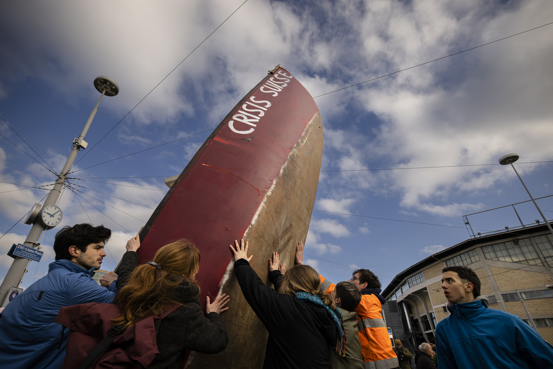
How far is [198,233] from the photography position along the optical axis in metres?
2.16

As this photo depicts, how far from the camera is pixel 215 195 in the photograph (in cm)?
241

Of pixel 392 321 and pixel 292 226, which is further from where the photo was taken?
pixel 392 321

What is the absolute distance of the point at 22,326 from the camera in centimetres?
156

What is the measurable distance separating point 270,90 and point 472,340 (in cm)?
359

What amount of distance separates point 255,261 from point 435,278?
3260cm

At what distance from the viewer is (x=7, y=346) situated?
5.00 ft

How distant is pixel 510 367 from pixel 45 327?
9.79 feet

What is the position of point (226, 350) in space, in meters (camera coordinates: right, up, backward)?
(-0.37, -1.24, -2.01)

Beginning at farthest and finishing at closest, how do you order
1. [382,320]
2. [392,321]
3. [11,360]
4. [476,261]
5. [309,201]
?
[392,321] → [476,261] → [309,201] → [382,320] → [11,360]

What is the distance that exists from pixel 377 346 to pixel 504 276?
27.4 metres

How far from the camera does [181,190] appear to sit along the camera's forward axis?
7.88 ft

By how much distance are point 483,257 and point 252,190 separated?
29340 millimetres

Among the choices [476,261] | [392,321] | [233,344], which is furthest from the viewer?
[392,321]

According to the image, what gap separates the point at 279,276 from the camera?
239 cm

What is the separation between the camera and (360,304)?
286 cm

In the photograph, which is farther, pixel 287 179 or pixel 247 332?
pixel 287 179

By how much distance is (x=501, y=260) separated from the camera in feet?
76.4

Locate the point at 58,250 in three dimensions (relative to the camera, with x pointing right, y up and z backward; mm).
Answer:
(-1542, -463, -1903)

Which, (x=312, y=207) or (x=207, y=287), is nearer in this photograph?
(x=207, y=287)

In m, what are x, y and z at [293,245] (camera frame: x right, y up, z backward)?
(0.20, -0.71, -3.16)

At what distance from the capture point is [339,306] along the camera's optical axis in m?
2.64

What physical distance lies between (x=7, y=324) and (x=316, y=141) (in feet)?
12.0
